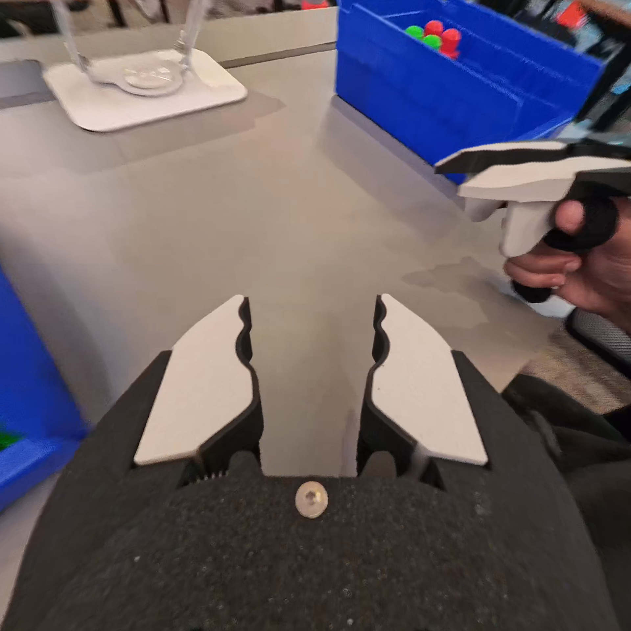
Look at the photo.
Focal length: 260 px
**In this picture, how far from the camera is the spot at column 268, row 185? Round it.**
31cm.

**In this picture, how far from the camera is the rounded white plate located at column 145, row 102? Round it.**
35cm.

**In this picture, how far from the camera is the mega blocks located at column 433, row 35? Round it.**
40cm.

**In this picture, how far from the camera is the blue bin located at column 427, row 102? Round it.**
32cm.

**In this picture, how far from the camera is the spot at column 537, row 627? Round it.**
4cm.

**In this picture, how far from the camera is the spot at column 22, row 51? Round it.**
38cm.

